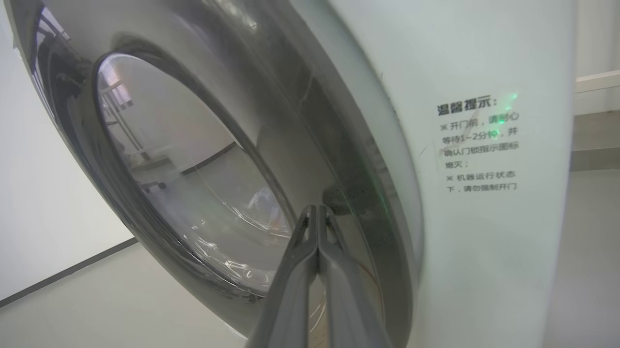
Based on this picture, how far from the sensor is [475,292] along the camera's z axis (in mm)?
114

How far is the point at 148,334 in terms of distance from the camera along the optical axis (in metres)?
0.679

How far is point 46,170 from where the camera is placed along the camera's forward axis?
3.710ft

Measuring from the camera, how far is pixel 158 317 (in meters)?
0.729
